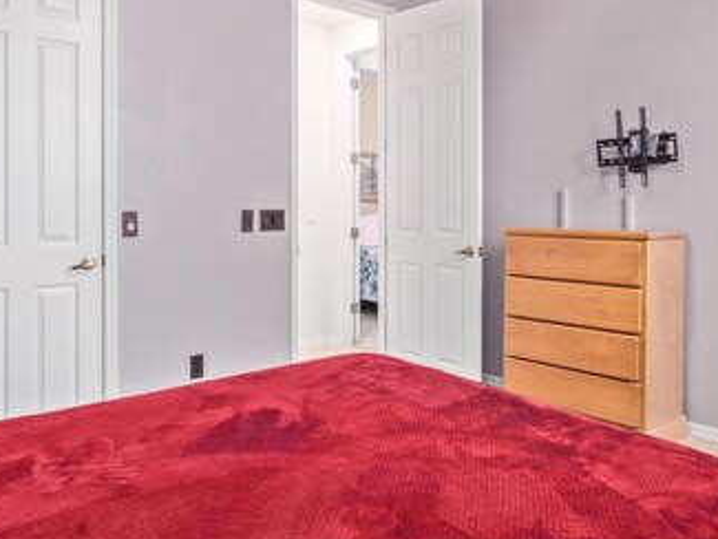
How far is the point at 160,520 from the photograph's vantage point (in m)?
1.08

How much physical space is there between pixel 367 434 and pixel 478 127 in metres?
2.52

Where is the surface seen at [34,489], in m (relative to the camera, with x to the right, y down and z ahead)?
(-0.56, 0.38, 1.20)

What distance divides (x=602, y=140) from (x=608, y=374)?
1.25 metres

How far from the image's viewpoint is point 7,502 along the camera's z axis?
3.76 feet

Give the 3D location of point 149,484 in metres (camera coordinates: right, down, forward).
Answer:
(-0.37, 0.37, 1.22)

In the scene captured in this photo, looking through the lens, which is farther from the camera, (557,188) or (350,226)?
(350,226)

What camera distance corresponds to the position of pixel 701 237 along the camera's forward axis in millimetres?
3260

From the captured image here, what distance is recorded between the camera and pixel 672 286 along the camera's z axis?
3.24 meters

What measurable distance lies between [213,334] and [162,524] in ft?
7.99

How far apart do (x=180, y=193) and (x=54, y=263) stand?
2.22 feet

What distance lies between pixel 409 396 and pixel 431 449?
36 centimetres

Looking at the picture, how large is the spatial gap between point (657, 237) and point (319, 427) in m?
2.20

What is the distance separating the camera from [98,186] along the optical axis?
9.94 feet

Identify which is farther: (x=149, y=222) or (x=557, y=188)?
(x=557, y=188)

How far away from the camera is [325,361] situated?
209 cm

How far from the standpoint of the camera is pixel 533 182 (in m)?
3.92

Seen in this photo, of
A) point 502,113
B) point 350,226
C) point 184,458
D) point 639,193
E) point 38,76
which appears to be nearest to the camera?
point 184,458

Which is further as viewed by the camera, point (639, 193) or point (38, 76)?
point (639, 193)

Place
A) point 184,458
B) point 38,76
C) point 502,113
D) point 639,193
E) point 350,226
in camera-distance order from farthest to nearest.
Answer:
point 350,226 > point 502,113 > point 639,193 > point 38,76 > point 184,458

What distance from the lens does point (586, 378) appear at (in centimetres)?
326

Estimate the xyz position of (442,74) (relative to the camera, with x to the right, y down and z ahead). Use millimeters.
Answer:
(493, -1152, 3832)

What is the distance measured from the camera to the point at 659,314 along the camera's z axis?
3.15 metres
